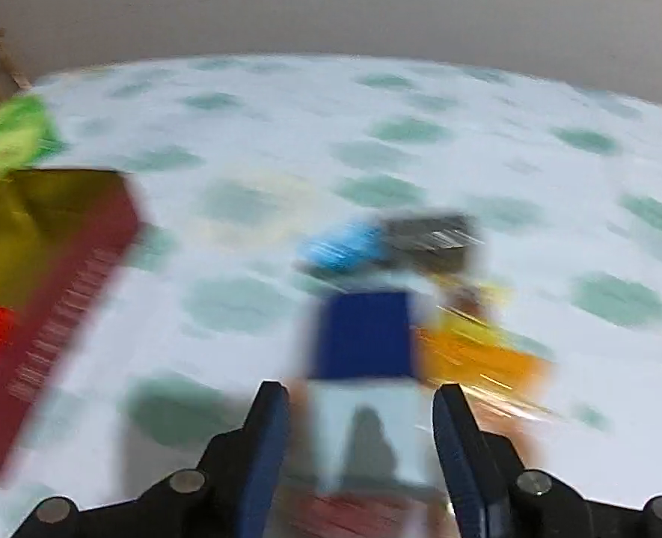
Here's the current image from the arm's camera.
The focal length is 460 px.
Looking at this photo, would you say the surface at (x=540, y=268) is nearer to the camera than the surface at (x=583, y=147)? Yes
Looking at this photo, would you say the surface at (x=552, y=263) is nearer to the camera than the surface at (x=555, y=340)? No
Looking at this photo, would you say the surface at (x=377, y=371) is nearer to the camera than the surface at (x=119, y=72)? Yes
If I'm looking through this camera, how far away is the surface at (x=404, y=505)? 19.2 cm
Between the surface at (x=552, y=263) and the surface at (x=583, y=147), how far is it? 17.8 cm
